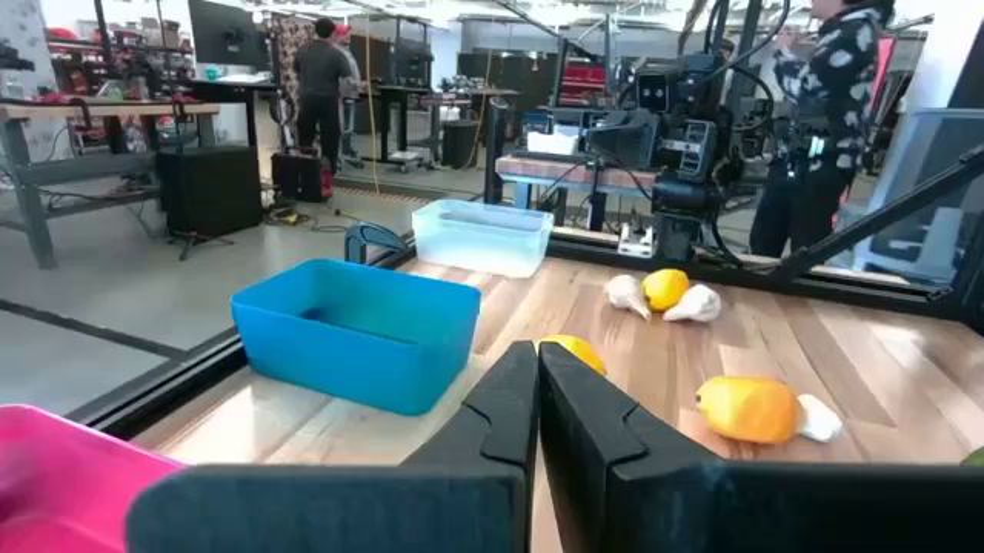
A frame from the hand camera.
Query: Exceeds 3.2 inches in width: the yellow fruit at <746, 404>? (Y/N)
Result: N
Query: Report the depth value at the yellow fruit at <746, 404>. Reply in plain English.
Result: The yellow fruit at <746, 404> sits about 14.1 inches away.
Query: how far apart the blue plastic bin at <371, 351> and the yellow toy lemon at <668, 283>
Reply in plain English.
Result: Close to 14.6 inches.
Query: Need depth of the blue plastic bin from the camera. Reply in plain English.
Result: The blue plastic bin sits about 14.4 inches away.
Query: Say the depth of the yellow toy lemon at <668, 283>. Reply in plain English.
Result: Somewhere near 23.1 inches.
